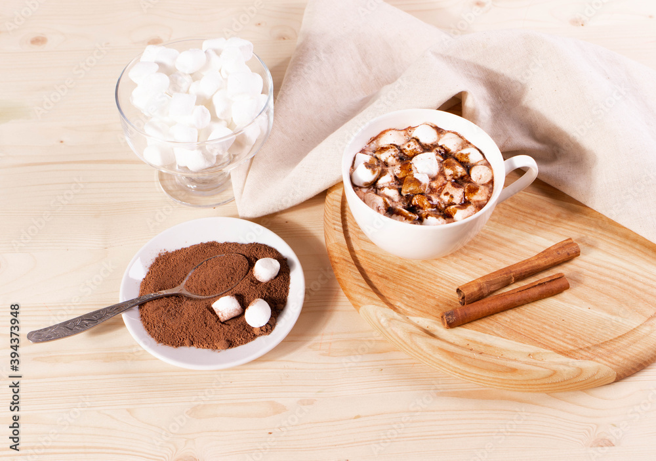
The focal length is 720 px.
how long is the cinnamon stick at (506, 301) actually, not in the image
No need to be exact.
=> Roughly 8 cm
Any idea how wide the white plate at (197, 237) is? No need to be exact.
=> Roughly 12 cm
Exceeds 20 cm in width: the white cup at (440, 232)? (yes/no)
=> No
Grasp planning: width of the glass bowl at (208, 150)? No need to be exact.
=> Roughly 9 cm
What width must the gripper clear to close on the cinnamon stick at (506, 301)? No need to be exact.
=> Roughly 1 cm
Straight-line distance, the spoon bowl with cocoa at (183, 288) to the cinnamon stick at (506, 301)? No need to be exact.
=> Roughly 20 cm
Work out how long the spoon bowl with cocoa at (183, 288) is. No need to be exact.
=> Roughly 15 cm
